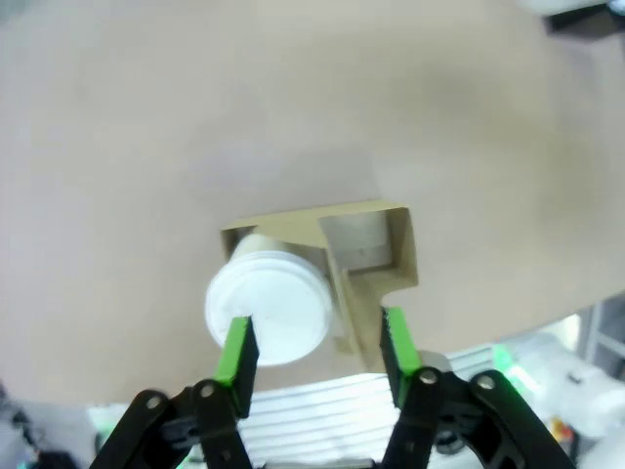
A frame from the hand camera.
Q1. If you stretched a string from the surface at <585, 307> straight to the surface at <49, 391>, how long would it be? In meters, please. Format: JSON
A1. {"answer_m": 0.903}

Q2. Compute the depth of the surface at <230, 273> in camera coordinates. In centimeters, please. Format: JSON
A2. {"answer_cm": 23.4}

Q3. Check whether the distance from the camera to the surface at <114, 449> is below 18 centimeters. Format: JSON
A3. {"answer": true}

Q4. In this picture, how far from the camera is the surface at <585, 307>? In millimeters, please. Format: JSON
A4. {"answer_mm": 475}

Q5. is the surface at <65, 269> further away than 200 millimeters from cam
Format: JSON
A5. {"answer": true}

